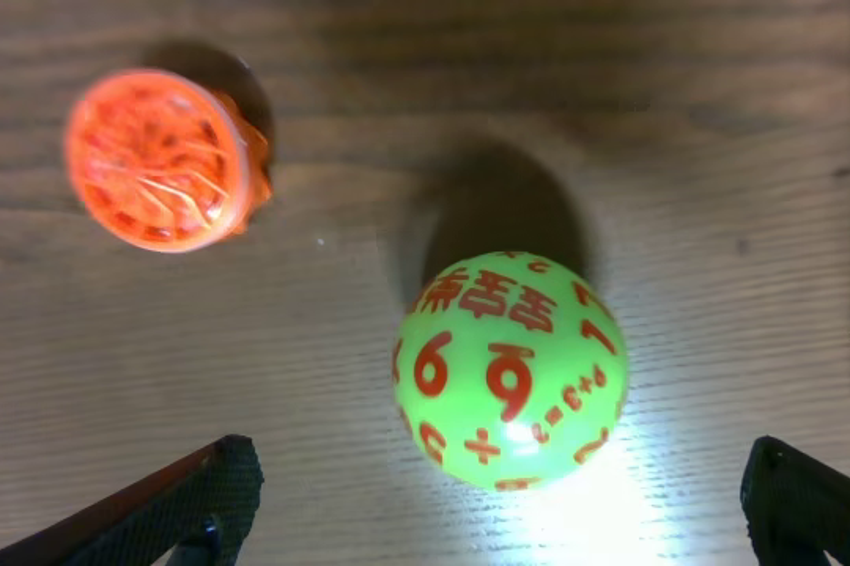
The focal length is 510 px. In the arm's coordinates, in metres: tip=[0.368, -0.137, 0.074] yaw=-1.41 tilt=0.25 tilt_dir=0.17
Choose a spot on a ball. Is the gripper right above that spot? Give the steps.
Ball: at (510, 356)
Where the gripper would land: (488, 414)
Error right in the picture ≈ 0.004 m
Error up in the picture ≈ 0.013 m
Picture right, in the arm's axes = (cos(yaw), sin(yaw)) = (cos(-1.41), sin(-1.41)) = (0.160, -0.987)
Picture up, in the arm's axes = (-sin(yaw), cos(yaw)) = (0.987, 0.160)
Move = error right * picture right + error up * picture up = 0.004 * (0.160, -0.987) + 0.013 * (0.987, 0.160) = (0.013, -0.002) m
Target = tip + move = (0.368, -0.137) + (0.013, -0.002) = (0.381, -0.139) m
Distance to move = sqrt(0.013^2 + (-0.002)^2) = 0.013 m
Lined up (within 0.02 m)? 0.013 < 0.02, so yes
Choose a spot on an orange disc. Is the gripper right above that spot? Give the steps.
Orange disc: at (164, 148)
Where the gripper would land: (488, 414)
Error right in the picture ≈ -0.094 m
Error up in the picture ≈ 0.061 m
Picture right, in the arm's axes = (cos(yaw), sin(yaw)) = (cos(-1.41), sin(-1.41)) = (0.160, -0.987)
Picture up, in the arm's axes = (-sin(yaw), cos(yaw)) = (0.987, 0.160)
Move = error right * picture right + error up * picture up = -0.094 * (0.160, -0.987) + 0.061 * (0.987, 0.160) = (0.045, 0.103) m
Target = tip + move = (0.368, -0.137) + (0.045, 0.103) = (0.413, -0.034) m
Distance to move = sqrt(0.045^2 + 0.103^2) = 0.112 m
Lined up (within 0.02 m)? 0.112 >= 0.02, so no
